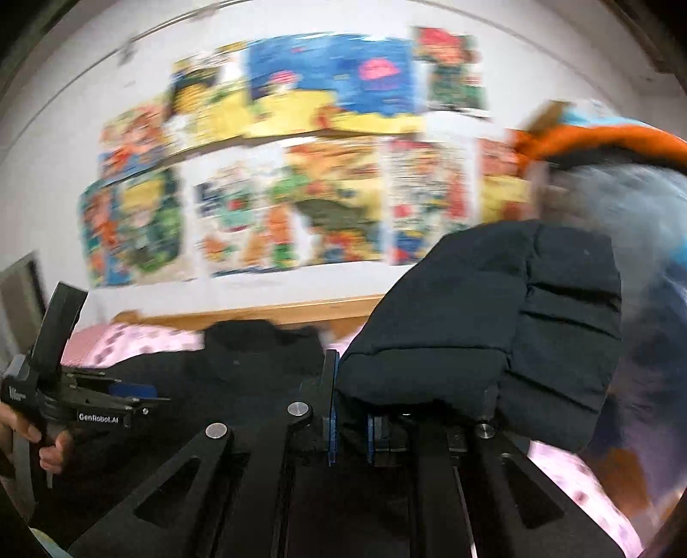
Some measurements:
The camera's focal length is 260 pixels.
range to the spot at pixel column 325, row 102: 57 cm
lens-to-spot at pixel column 298, row 245 distance: 67 cm
the spot at pixel column 295, row 310 z distance from camera: 71 cm
viewer distance to the spot at pixel column 478, row 88: 58 cm
the spot at pixel column 187, row 197 distance from lens: 59 cm
